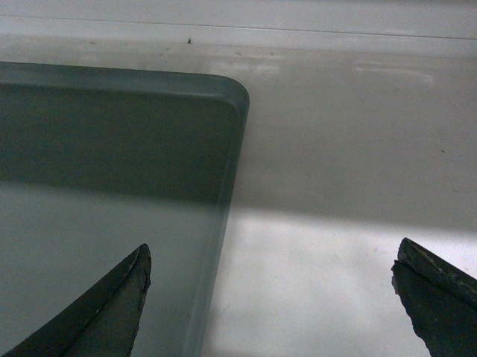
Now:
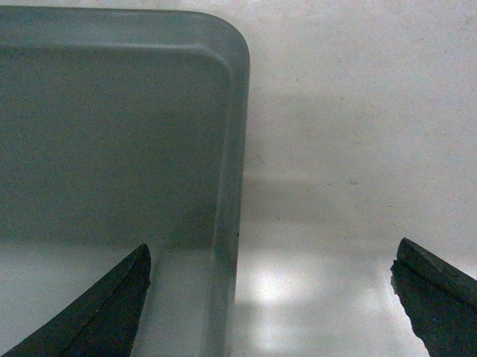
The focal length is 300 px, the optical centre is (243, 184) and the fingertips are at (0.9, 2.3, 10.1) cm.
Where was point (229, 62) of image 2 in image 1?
[237, 105]
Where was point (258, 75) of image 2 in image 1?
[255, 114]
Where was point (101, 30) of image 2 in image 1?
[161, 83]
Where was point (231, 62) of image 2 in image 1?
[238, 105]
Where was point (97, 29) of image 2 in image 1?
[158, 82]
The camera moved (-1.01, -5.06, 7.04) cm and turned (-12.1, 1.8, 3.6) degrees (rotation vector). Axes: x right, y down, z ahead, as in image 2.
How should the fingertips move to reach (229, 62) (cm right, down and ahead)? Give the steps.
In image 1: (237, 105)
Lens distortion: small
Corrected for the turn = (237, 105) rotated by (12.1, -1.8, -3.6) degrees = (219, 33)
Shift in y = 33 - 62 = -29 px
Pixels from centre = 33 - 184 = -151 px
Depth = (focal length * move down - pixels from centre * move ahead) / shift = (300 * (-5.06) - (-151) * 7.04) / (-29) = (-1518 - (-1063.04)) / (-29) = -454.96 / (-29) = 15.7 cm
Right of the camera = (x - centre x) * depth / focal length = (229 - 243) * 15.7 / 300 = -0.7 cm
Down from the camera = (y - centre y) * depth / focal length = (62 - 184) * 15.7 / 300 = -6.4 cm
From the fingertips = (right, down, depth) - fingertips = (-0.7, -6.4, 15.7) - (0.9, 2.3, 10.1) = (-1.6, -8.7, 5.6) cm
Between the fingers? no
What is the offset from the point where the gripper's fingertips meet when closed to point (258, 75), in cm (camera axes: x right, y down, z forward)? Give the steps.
In image 1: (255, 114)
Lens distortion: small
Corrected for the turn = (255, 114) rotated by (12.1, -1.8, -3.6) degrees = (239, 42)
Shift in y = 42 - 75 = -33 px
Pixels from centre = 42 - 184 = -142 px
Depth = (focal length * move down - pixels from centre * move ahead) / shift = (300 * (-5.06) - (-142) * 7.04) / (-33) = (-1518 - (-999.68)) / (-33) = -518.32 / (-33) = 15.7 cm
Right of the camera = (x - centre x) * depth / focal length = (258 - 243) * 15.7 / 300 = 0.8 cm
Down from the camera = (y - centre y) * depth / focal length = (75 - 184) * 15.7 / 300 = -5.7 cm
From the fingertips = (right, down, depth) - fingertips = (0.8, -5.7, 15.7) - (0.9, 2.3, 10.1) = (-0.1, -8.0, 5.6) cm
Between the fingers? no
